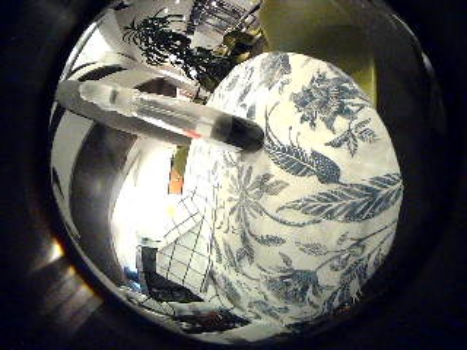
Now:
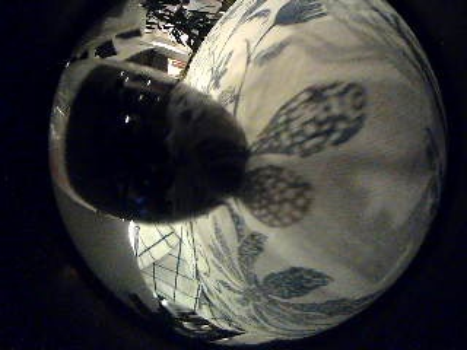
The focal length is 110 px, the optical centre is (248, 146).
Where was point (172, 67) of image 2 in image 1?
[181, 96]
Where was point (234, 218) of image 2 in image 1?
[237, 167]
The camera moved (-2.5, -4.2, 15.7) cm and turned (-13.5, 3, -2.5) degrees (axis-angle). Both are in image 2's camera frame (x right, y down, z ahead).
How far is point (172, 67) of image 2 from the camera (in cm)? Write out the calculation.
Same point in image 1: (181, 96)
Lens distortion: too large to triangulate
Depth ≈ 287.2 cm
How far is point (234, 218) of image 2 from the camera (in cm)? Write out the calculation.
Same point in image 1: (237, 167)
Lens distortion: too large to triangulate
Depth ≈ 4.4 cm
